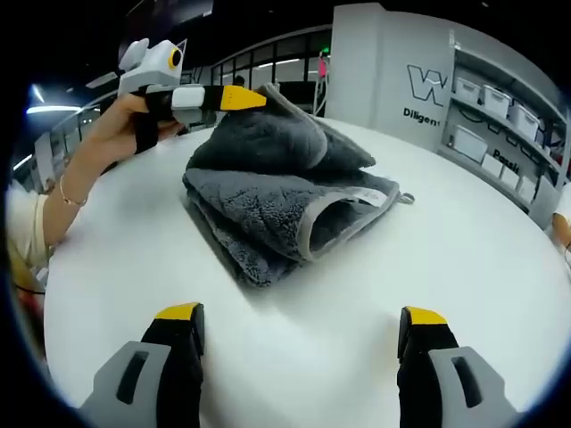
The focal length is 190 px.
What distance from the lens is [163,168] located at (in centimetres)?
32.3

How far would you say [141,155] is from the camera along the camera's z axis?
435 mm

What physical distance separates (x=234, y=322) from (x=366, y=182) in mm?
220

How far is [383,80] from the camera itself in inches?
68.73

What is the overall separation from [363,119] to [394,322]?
2.67 m

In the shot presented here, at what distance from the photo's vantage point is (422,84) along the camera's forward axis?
1441mm

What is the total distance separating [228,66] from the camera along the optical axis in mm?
3862

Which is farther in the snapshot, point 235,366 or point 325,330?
point 325,330

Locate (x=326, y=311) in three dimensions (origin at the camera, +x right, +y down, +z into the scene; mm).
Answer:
(22, 63, 123)

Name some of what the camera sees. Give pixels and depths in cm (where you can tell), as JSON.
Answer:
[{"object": "white table", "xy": [500, 267]}, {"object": "thick grey folded towel", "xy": [285, 201], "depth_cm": 10.5}]

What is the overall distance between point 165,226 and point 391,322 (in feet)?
0.79

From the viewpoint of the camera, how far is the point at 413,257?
0.17 metres

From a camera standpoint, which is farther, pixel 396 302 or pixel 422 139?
pixel 422 139

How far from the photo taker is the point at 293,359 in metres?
0.09

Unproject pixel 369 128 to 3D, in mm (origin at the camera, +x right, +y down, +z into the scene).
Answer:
(1010, -1281, 2210)

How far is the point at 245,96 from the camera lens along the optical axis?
0.499ft

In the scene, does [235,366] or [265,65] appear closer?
[235,366]

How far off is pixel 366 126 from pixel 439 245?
8.353 feet
